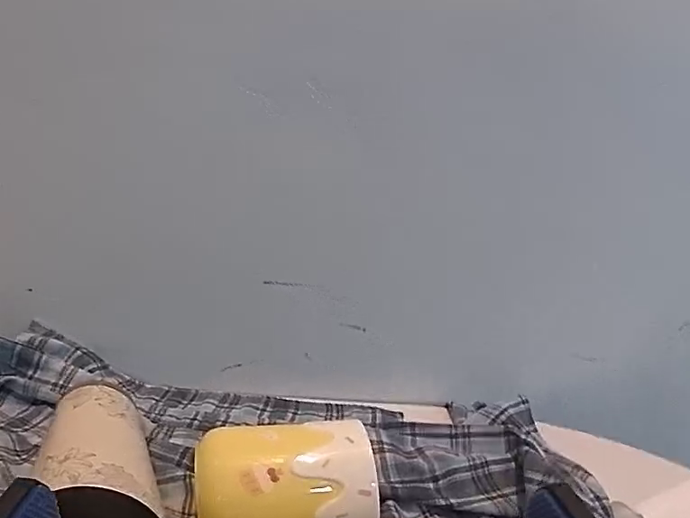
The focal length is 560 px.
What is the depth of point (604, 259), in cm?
49.2
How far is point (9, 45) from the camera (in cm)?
45.4
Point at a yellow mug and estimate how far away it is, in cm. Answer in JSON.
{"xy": [300, 480], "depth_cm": 27.5}
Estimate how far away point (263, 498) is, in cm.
27.0
